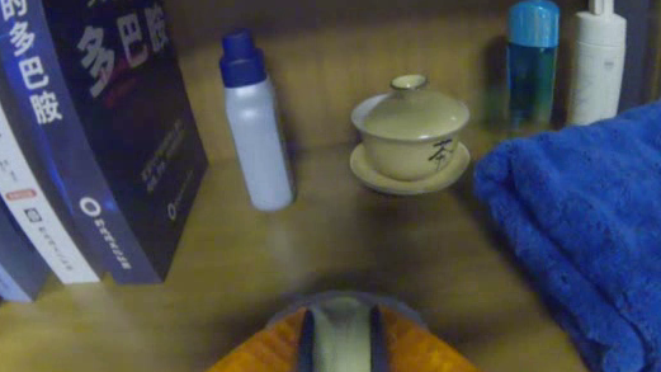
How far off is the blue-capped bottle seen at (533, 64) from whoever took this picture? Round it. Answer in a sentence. Looking through the camera, the blue-capped bottle seen at (533, 64) is about 26 centimetres away.
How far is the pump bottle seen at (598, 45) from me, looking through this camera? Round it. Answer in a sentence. Looking through the camera, the pump bottle seen at (598, 45) is about 26 centimetres away.
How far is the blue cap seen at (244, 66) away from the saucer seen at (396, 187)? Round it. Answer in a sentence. The distance of the blue cap seen at (244, 66) from the saucer seen at (396, 187) is about 14 centimetres.
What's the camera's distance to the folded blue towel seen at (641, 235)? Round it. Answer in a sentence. Looking through the camera, the folded blue towel seen at (641, 235) is about 15 centimetres away.
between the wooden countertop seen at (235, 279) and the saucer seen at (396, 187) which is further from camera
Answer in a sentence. Of the wooden countertop seen at (235, 279) and the saucer seen at (396, 187), the camera is farther from the saucer.
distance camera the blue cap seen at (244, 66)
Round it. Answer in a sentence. From the lens, the blue cap seen at (244, 66) is about 24 centimetres away.
